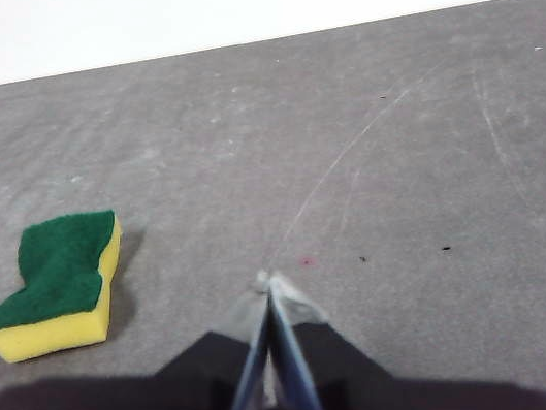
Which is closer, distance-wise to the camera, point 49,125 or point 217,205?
point 217,205

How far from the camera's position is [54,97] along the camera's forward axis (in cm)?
68.0

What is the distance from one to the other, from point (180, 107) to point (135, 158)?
0.118 metres

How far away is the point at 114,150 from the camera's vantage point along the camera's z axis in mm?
499

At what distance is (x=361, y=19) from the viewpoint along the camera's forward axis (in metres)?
0.722

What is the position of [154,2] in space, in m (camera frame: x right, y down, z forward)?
(-0.182, -0.310, 0.710)

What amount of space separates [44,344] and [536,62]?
0.529 metres

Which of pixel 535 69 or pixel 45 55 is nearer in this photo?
pixel 535 69

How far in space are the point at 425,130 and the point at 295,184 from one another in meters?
0.134

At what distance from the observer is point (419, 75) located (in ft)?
1.720

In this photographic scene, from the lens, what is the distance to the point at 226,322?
0.329 ft

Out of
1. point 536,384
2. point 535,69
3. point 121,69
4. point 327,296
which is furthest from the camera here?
point 121,69

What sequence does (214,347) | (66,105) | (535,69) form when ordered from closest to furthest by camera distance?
(214,347)
(535,69)
(66,105)

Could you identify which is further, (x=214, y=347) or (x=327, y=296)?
(x=327, y=296)

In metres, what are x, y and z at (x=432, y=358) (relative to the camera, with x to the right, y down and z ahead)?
(0.081, 0.078, 0.238)

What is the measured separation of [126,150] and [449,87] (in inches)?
13.62

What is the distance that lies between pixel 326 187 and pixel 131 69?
486 millimetres

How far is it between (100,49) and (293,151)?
0.482 m

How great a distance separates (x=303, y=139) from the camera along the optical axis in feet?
1.469

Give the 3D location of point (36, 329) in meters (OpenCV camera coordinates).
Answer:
(-0.132, 0.070, 0.262)

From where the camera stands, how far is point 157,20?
2.377ft

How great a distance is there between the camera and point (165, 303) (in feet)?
0.989

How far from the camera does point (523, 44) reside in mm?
544
